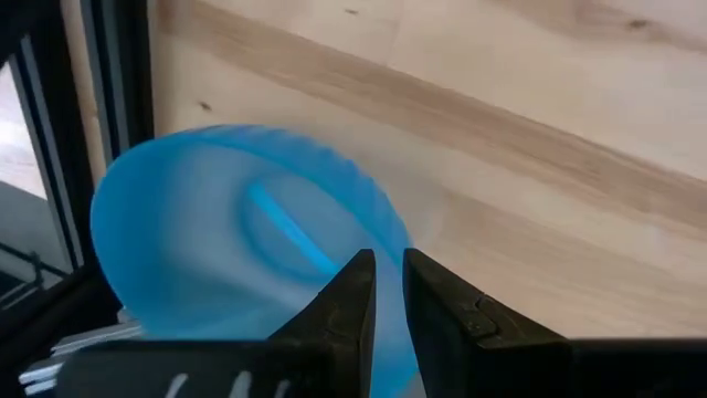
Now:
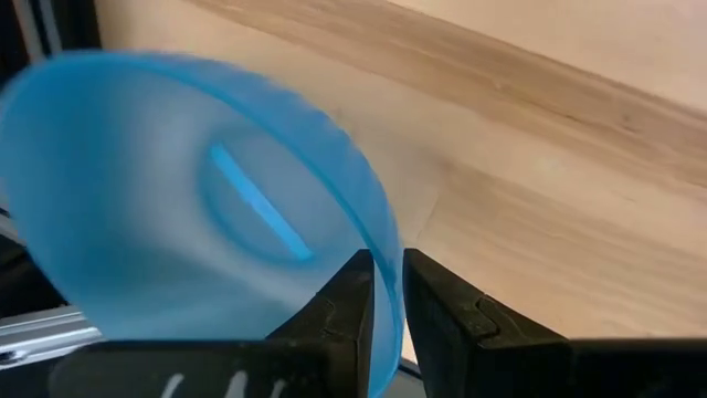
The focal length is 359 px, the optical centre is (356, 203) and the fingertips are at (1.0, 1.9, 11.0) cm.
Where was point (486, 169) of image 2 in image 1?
[483, 199]
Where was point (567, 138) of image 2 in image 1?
[546, 177]
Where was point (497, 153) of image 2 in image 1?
[492, 186]
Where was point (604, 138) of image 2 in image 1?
[576, 178]
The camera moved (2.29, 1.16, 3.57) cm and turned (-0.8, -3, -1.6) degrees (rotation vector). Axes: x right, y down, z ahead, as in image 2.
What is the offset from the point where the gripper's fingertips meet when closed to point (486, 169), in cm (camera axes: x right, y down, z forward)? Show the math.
In image 1: (483, 199)
Lens distortion: small
Without the rotation = (483, 199) rotated by (0.8, 3, 1.6) degrees = (505, 198)
Parallax in y = 198 − 169 = 29 px
Pixels from centre = 198 − 203 = -5 px
Depth = (focal length × move down − pixels from centre × move ahead) / parallax = (359 × 1.16 − (-5) × 3.57) / 29 = (416.44 − (-17.85)) / 29 = 434.29 / 29 = 15.0 cm
Right of the camera = (x − centre x) × depth / focal length = (486 − 356) × 15.0 / 359 = 5.4 cm
Down from the camera = (y − centre y) × depth / focal length = (169 − 203) × 15.0 / 359 = -1.4 cm
Offset = (right, down, depth) − fingertips = (5.4, -1.4, 15.0) − (1.0, 1.9, 11.0) = (4.4, -3.3, 4.0) cm
Between the fingers? no
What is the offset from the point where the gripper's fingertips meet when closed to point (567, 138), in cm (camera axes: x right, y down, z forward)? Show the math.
In image 1: (546, 177)
Lens distortion: small
Without the rotation = (546, 177) rotated by (0.8, 3, 1.6) degrees = (572, 177)
Parallax in y = 177 − 138 = 39 px
Pixels from centre = 177 − 203 = -26 px
Depth = (focal length × move down − pixels from centre × move ahead) / parallax = (359 × 1.16 − (-26) × 3.57) / 39 = (416.44 − (-92.82)) / 39 = 509.26 / 39 = 13.1 cm
Right of the camera = (x − centre x) × depth / focal length = (567 − 356) × 13.1 / 359 = 7.7 cm
Down from the camera = (y − centre y) × depth / focal length = (138 − 203) × 13.1 / 359 = -2.4 cm
Offset = (right, down, depth) − fingertips = (7.7, -2.4, 13.1) − (1.0, 1.9, 11.0) = (6.7, -4.3, 2.1) cm
Between the fingers? no
